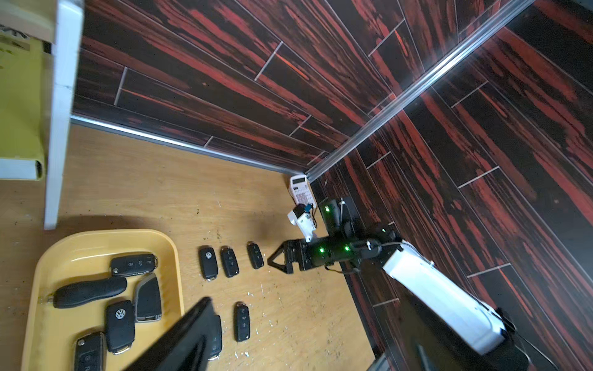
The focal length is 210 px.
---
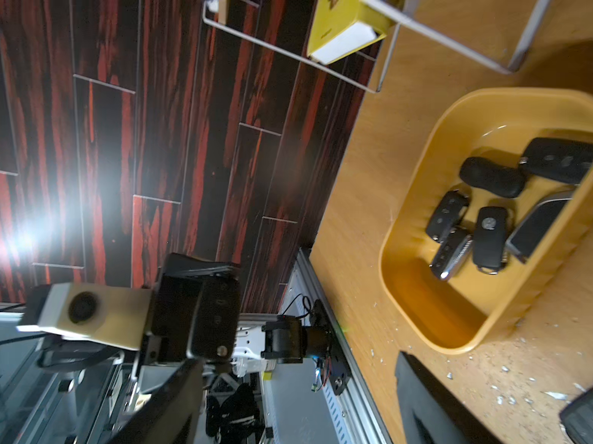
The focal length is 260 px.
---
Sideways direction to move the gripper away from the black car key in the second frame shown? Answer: left
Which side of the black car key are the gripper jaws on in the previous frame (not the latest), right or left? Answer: right
